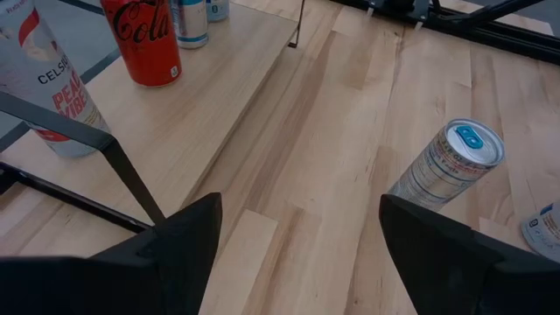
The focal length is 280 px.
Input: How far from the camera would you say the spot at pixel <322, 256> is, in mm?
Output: 311mm
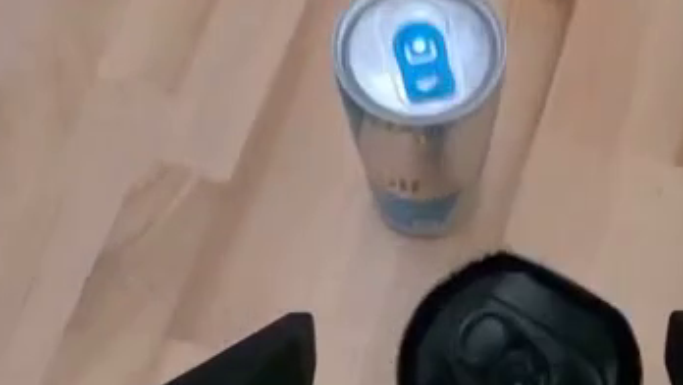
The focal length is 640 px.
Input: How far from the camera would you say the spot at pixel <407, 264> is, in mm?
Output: 304mm
